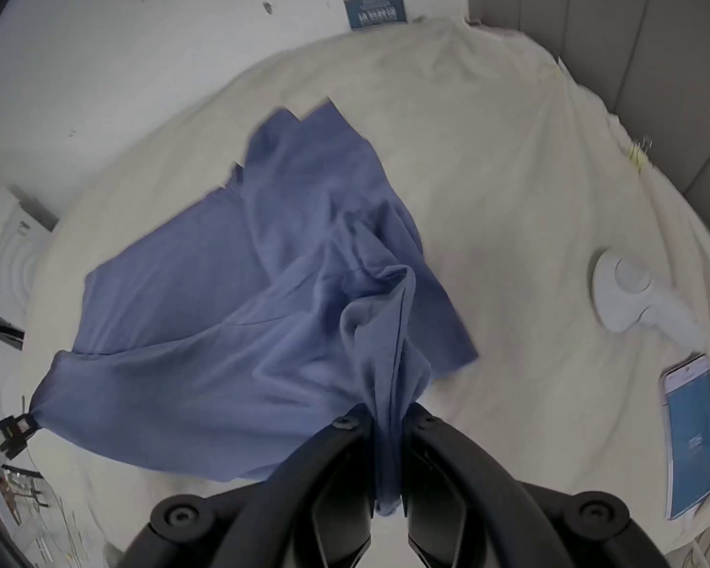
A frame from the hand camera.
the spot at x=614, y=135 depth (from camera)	190 mm.
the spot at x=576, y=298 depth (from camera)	173 mm.
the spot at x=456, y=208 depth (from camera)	233 mm.
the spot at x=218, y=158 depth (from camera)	408 mm.
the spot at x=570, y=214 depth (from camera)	194 mm.
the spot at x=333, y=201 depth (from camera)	270 mm.
